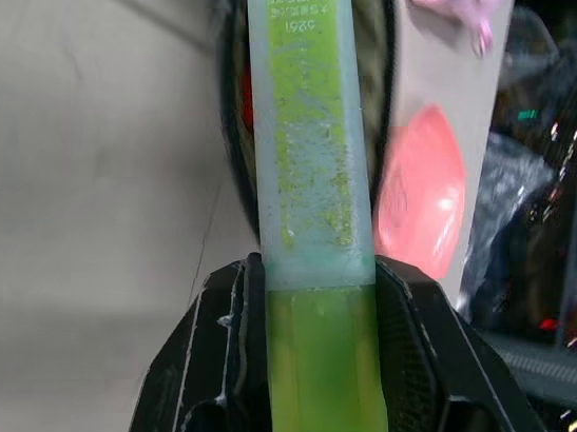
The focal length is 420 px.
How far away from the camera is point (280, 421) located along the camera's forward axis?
3.36 inches

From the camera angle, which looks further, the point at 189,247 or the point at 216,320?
the point at 189,247

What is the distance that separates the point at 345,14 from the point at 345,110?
2.5cm

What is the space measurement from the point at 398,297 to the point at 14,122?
14.8cm

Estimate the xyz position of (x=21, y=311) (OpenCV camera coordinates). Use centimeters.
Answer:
(-10.1, 3.6, 14.9)

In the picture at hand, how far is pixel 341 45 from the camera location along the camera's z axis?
0.10m

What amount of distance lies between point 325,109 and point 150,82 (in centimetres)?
12.1

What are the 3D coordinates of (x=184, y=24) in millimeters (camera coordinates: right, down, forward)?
(-50, -91, 197)

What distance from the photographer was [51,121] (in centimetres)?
15.7

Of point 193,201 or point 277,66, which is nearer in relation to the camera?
point 277,66

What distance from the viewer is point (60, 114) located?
15.9 centimetres

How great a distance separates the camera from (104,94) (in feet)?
0.56

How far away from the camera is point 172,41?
193 mm

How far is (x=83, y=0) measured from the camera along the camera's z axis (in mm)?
163

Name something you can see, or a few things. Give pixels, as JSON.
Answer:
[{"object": "pouch", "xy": [376, 101]}, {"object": "red marker", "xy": [247, 101]}]

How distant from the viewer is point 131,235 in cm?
18.5

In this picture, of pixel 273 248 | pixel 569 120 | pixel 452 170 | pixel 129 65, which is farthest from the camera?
pixel 569 120

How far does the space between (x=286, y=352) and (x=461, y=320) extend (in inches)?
1.39
